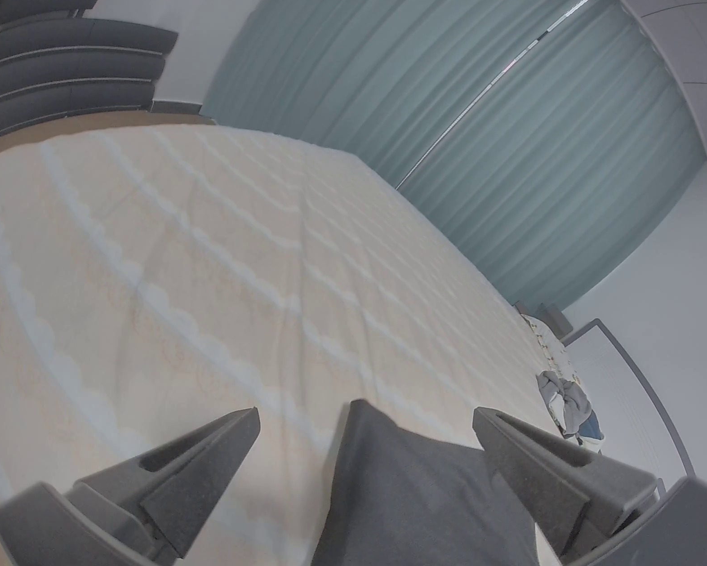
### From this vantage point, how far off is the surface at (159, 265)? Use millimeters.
Approximately 145 mm

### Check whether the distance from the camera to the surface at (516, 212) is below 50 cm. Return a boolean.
False

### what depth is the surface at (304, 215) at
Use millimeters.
Approximately 340 mm

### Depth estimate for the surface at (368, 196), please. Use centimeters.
Approximately 68.5 cm

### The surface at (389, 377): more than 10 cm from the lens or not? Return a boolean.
True

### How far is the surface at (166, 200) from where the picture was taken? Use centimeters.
Approximately 18.7 cm

